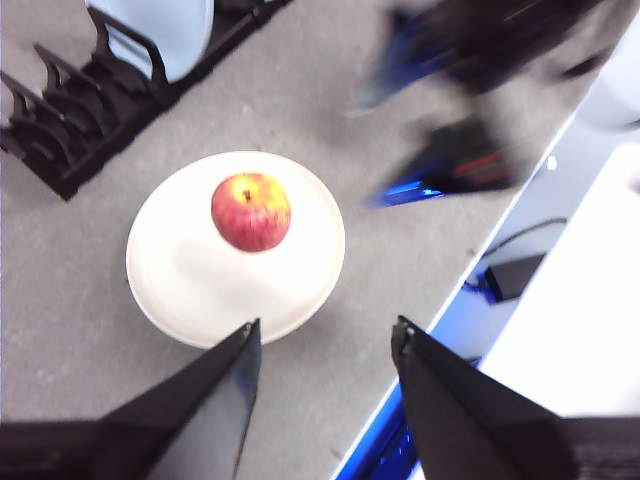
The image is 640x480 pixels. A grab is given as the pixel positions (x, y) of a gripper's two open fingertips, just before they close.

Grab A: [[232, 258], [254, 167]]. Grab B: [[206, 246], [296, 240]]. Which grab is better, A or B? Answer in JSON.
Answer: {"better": "A", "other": "slips"}

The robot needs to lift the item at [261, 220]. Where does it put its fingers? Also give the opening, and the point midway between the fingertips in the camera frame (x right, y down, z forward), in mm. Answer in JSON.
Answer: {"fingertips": [[209, 234], [292, 188]], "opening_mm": 81, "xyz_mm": [-64, -25, 388]}

